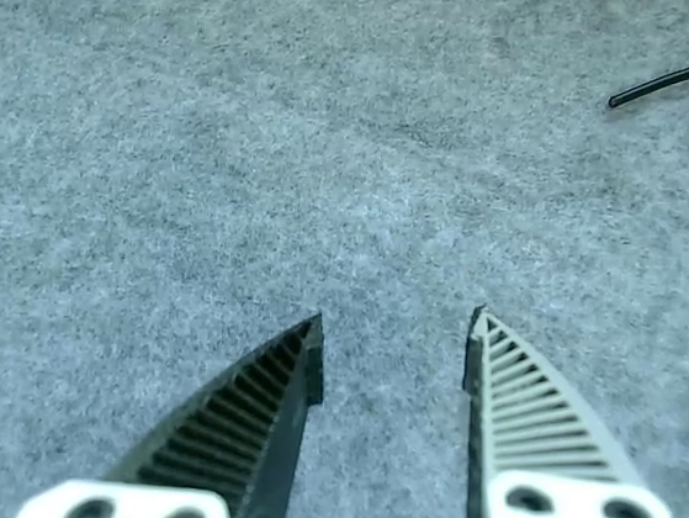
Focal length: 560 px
Question: hey which is further back, the spot at pixel 404,33 or the spot at pixel 353,416
(1) the spot at pixel 404,33
(2) the spot at pixel 353,416
Answer: 1

Question: Based on this photo, what's the distance between the spot at pixel 636,30 and the spot at pixel 353,416?
(1) 175 mm
(2) 505 mm
(3) 297 mm
Answer: 1

Question: Depth of the spot at pixel 636,30 from the viewer?
(1) 205 mm
(2) 122 mm
(3) 72 mm
(4) 43 mm
Answer: 1

